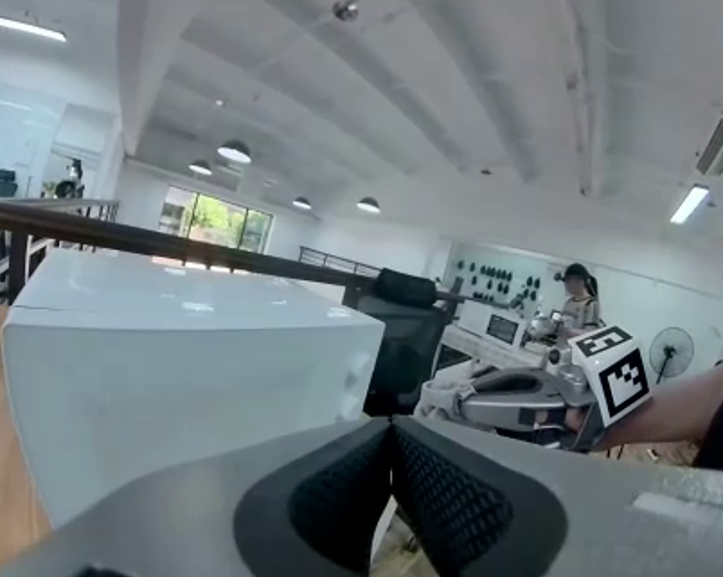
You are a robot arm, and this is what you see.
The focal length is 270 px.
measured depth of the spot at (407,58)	8.8 ft
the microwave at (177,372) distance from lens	0.7 ft
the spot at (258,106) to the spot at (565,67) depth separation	8.7 ft
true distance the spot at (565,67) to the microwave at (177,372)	10.9 ft
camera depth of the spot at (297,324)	1.1 ft
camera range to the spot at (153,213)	18.5 ft
